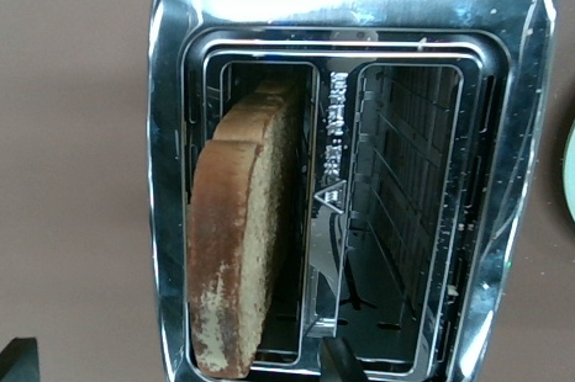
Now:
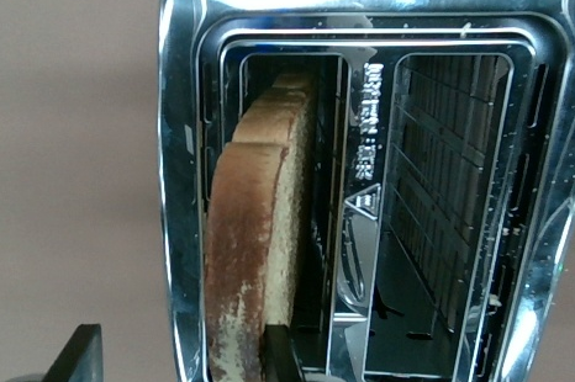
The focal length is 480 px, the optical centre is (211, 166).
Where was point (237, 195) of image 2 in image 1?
[216, 185]
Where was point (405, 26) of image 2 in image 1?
[368, 39]
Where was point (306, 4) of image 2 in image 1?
[279, 18]
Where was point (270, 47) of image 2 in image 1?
[249, 56]
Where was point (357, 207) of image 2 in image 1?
[325, 202]
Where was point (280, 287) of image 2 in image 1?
[256, 273]
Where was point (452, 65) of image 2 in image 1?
[422, 77]
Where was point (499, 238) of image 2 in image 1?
[454, 232]
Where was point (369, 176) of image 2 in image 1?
[336, 174]
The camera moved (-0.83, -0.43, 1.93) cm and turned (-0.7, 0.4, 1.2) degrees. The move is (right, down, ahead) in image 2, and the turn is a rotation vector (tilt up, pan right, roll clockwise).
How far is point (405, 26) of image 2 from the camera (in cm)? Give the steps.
Match in image 1: (368, 39)
Lens distortion: small
With the camera's turn undone = (368, 39) rotated by (0.7, -0.4, -1.2) degrees = (362, 30)
Shift in x = 362 - 405 = -43 px
Pixels from centre = 362 - 211 = 151 px
Depth = (focal length * move right - pixels from centre * move ahead) / shift = (480 * (-0.83) - 151 * 1.93) / (-43) = (-398.4 - 291.43) / (-43) = -689.83 / (-43) = 16.0 cm
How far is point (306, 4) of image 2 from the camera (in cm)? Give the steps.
Match in image 1: (279, 18)
Lens distortion: small
With the camera's turn undone = (279, 18) rotated by (0.7, -0.4, -1.2) degrees = (273, 10)
Shift in x = 273 - 306 = -33 px
Pixels from centre = 273 - 211 = 62 px
Depth = (focal length * move right - pixels from centre * move ahead) / shift = (480 * (-0.83) - 62 * 1.93) / (-33) = (-398.4 - 119.66) / (-33) = -518.06 / (-33) = 15.7 cm
